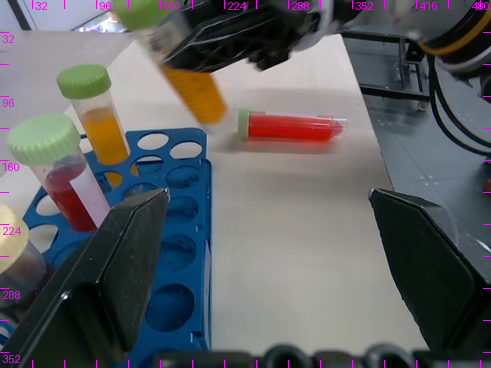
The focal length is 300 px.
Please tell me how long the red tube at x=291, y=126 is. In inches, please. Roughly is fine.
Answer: 4 inches
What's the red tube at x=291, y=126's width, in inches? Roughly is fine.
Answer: 1 inch
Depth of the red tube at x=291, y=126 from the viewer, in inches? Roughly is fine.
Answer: 13 inches
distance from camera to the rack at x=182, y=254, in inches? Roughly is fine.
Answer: 8 inches
